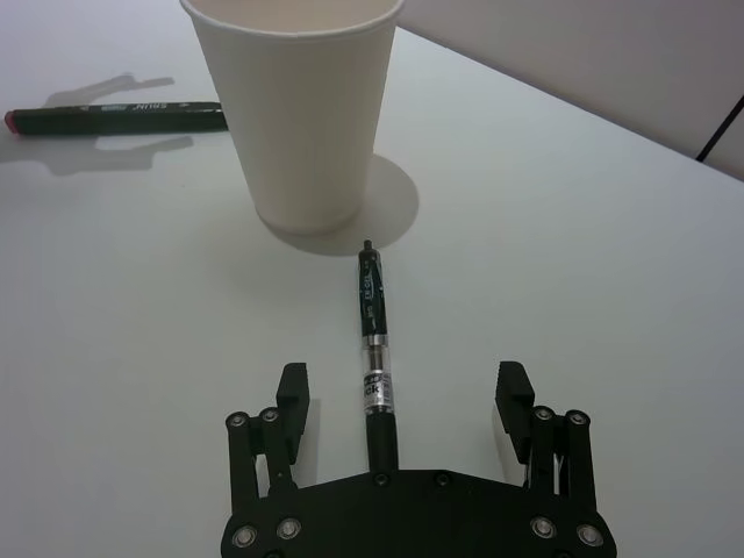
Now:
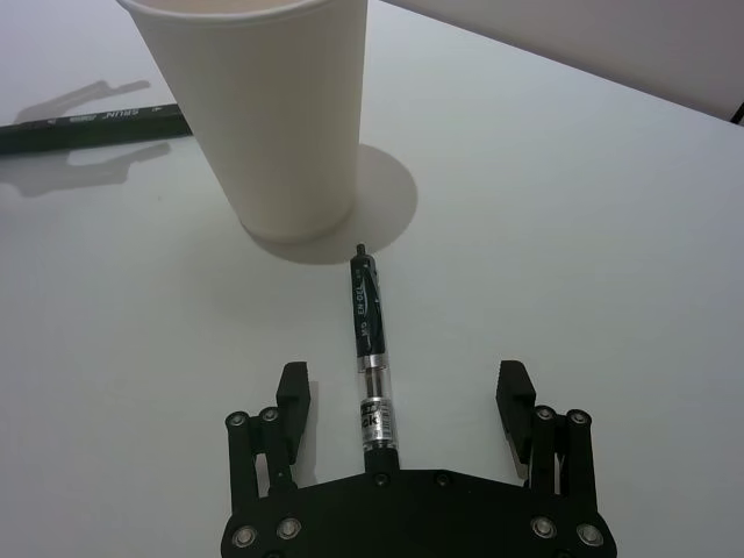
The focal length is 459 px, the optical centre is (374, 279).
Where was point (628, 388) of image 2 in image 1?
[598, 381]
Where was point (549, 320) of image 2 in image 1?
[532, 318]
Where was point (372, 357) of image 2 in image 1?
[376, 336]
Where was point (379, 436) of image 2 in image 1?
[380, 402]
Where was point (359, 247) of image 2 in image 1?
[366, 242]
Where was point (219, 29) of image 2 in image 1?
[274, 40]
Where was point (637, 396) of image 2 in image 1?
[606, 389]
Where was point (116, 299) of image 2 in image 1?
[140, 273]
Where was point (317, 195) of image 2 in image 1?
[334, 193]
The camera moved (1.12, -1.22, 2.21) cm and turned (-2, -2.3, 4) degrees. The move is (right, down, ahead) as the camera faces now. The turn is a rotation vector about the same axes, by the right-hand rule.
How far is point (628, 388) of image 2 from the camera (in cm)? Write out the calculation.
In image 1: (598, 381)
Lens distortion: small
Corrected for the turn = (598, 381) rotated by (2, 2.3, -4) degrees = (626, 350)
Disparity in y = 350 − 388 = -38 px
Pixels from centre = 350 − 279 = 71 px
Depth = (focal length × move down − pixels from centre × move ahead) / disparity = (459 × (-1.22) − 71 × 2.21) / (-38) = (-559.98 − 156.91) / (-38) = -716.89 / (-38) = 18.9 cm
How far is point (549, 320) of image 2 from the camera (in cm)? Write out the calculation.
In image 1: (532, 318)
Lens distortion: small
Corrected for the turn = (532, 318) rotated by (2, 2.3, -4) degrees = (554, 290)
Disparity in y = 290 − 320 = -30 px
Pixels from centre = 290 − 279 = 11 px
Depth = (focal length × move down − pixels from centre × move ahead) / disparity = (459 × (-1.22) − 11 × 2.21) / (-30) = (-559.98 − 24.31) / (-30) = -584.29 / (-30) = 19.5 cm
